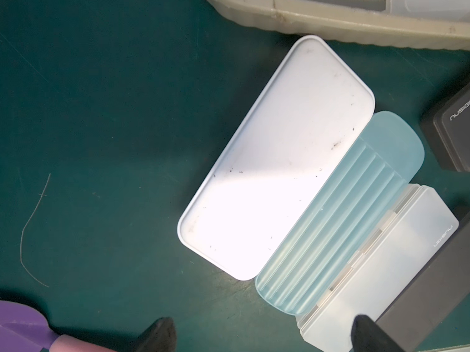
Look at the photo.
Which way should I jog the tool to line it up with the white case at pixel (420, 222), left or right?
My answer: right.

Going 20 centimeters along the direction the fingers point: short of the white case at pixel (420, 222) still?
no

